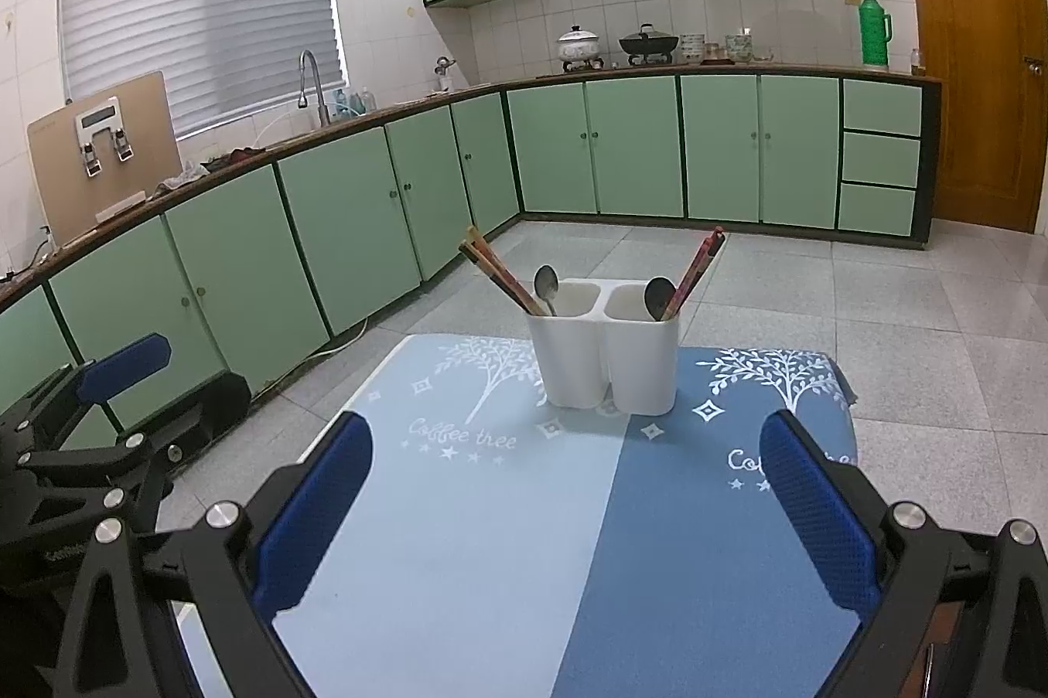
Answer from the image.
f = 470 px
(1) Before the grasp: does the white two-compartment utensil holder at (602, 339) fit within a 190 mm grip aperture? True or false?
Solution: True.
(2) Please identify which of the spoon at (546, 280) and the blue cloth at (546, 594) is nearest the camera.
Solution: The blue cloth.
(3) If I'm looking through this camera, how far away is the white two-compartment utensil holder at (602, 339)?
Solution: Roughly 444 mm.
